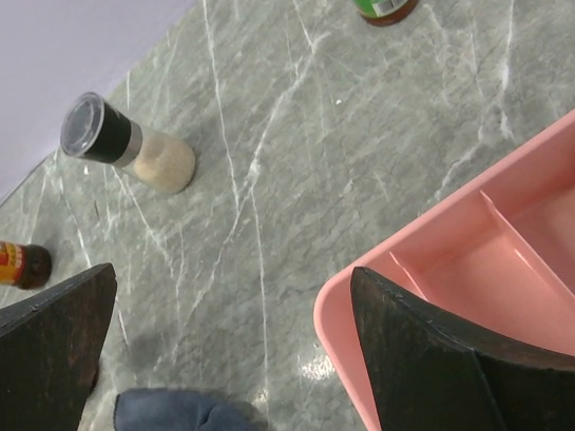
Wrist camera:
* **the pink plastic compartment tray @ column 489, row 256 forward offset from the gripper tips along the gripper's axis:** 8.4 cm
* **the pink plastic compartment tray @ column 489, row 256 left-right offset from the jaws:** right: 17.1 cm
